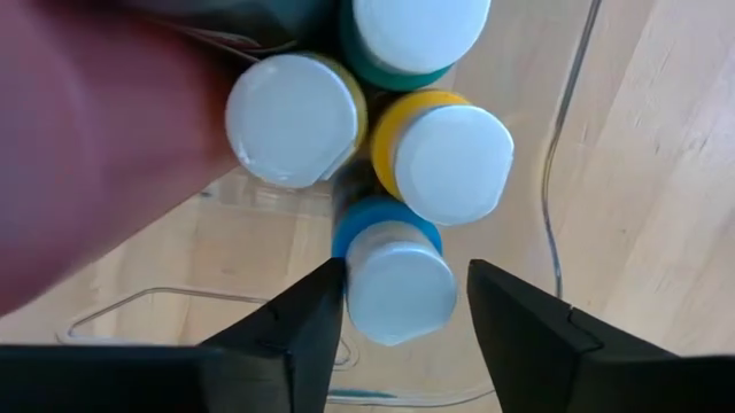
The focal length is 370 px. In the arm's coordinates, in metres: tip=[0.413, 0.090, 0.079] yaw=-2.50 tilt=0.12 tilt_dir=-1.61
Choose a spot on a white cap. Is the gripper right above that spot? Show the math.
White cap: pixel (396, 281)
Where the gripper would land: (405, 274)
Gap right in the image ~ -0.006 m
Gap up in the image ~ 0.009 m
Image right, in the arm's axes = (cos(yaw), sin(yaw)) = (cos(-2.50), sin(-2.50)) = (-0.801, -0.598)
Image up, in the arm's axes = (-sin(yaw), cos(yaw)) = (0.598, -0.801)
Move = gap right * image right + gap up * image up = -0.006 * (-0.801, -0.598) + 0.009 * (0.598, -0.801) = (0.010, -0.004) m
Target = tip + move = (0.413, 0.090) + (0.010, -0.004) = (0.423, 0.086) m
Length of the move = sqrt(0.010**2 + (-0.004)**2) = 0.011 m
Lined up (within 0.02 m)? 0.011 < 0.02, so yes
